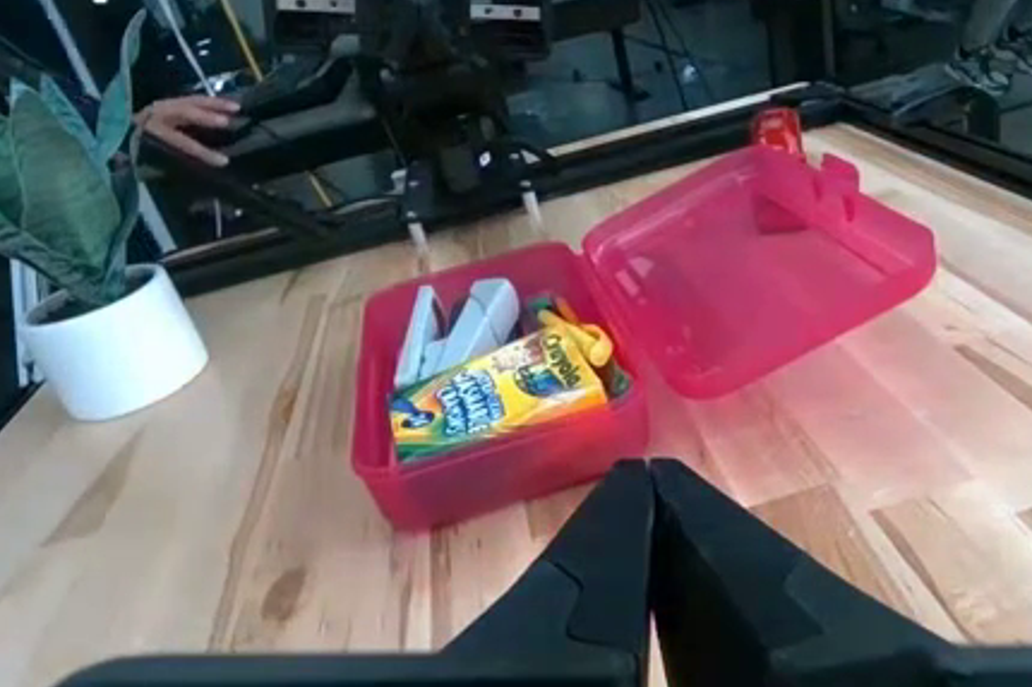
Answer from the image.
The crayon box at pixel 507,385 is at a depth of 35.2 centimeters.
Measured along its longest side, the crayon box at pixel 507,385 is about 9.2 centimeters.
